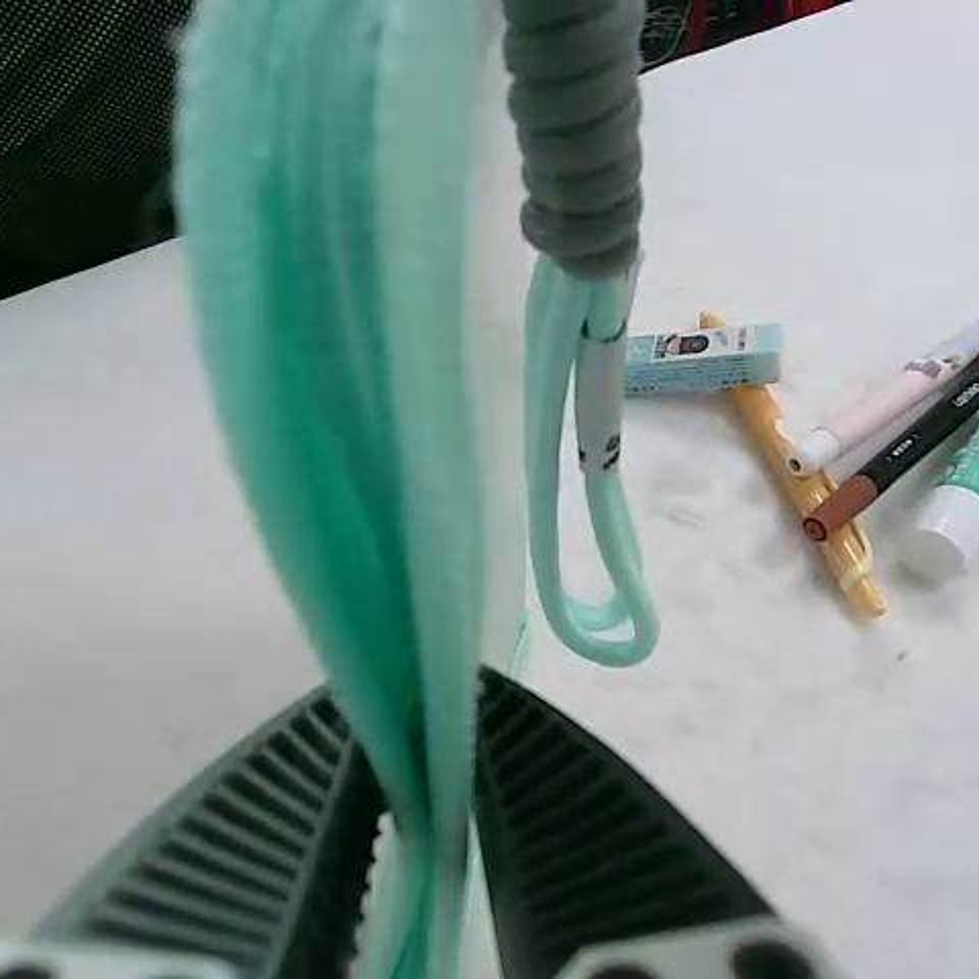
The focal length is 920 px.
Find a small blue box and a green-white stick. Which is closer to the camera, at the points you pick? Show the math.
Small blue box: at (700, 359), depth ≈ 31.6 cm
Green-white stick: at (975, 482), depth ≈ 27.0 cm
Compare the depths: 27.0 < 31.6
Closer to the camera: green-white stick
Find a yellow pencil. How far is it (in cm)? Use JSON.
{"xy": [812, 490], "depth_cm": 28.6}
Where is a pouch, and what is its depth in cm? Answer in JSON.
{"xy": [325, 306], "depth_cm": 9.4}
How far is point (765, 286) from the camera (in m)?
0.373
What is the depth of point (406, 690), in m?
0.110
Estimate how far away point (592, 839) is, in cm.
9.7
